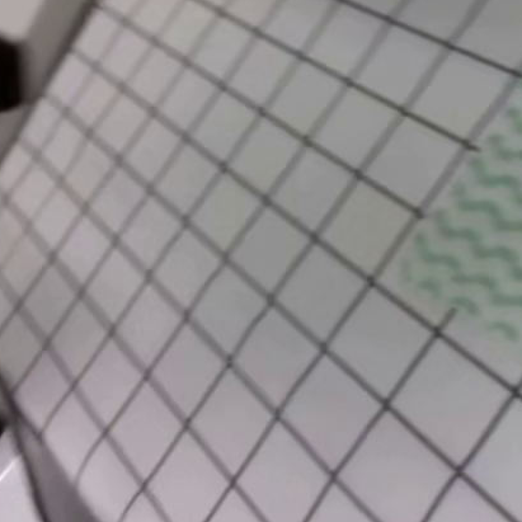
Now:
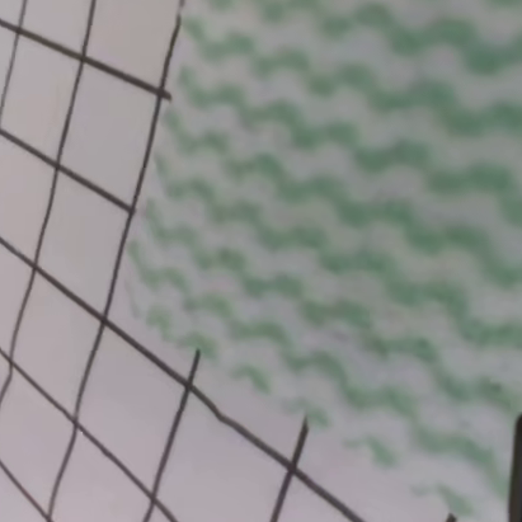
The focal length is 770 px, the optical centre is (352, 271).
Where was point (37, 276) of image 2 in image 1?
[315, 245]
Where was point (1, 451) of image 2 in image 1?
[240, 362]
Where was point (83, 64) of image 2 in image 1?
[404, 116]
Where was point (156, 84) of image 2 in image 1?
[464, 137]
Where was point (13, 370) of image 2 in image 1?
[271, 306]
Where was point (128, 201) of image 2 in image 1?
[418, 207]
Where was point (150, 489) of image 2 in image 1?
[384, 398]
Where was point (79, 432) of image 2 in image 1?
[325, 355]
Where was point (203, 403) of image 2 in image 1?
[449, 344]
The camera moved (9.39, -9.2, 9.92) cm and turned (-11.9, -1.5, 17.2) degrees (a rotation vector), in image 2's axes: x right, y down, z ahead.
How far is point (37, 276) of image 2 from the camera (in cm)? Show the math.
In image 1: (315, 245)
Lens distortion: small
Corrected for the turn = (315, 245) rotated by (11.9, 1.5, -17.2) degrees = (304, 94)
Shift in x = 304 - 37 = 267 px
Pixels from centre = 304 - 352 = -48 px
Depth = (focal length · move right - pixels from centre · move ahead) / shift = (770 · 9.39 - (-48) · 9.92) / 267 = (7230.3 - (-476.16)) / 267 = 7706.46 / 267 = 28.9 cm
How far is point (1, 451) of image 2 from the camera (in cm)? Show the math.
In image 1: (240, 362)
Lens distortion: small
Corrected for the turn = (240, 362) rotated by (11.9, 1.5, -17.2) degrees = (269, 230)
Shift in x = 269 - 1 = 268 px
Pixels from centre = 269 - 352 = -83 px
Depth = (focal length · move right - pixels from centre · move ahead) / shift = (770 · 9.39 - (-83) · 9.92) / 268 = (7230.3 - (-823.36)) / 268 = 8053.66 / 268 = 30.1 cm
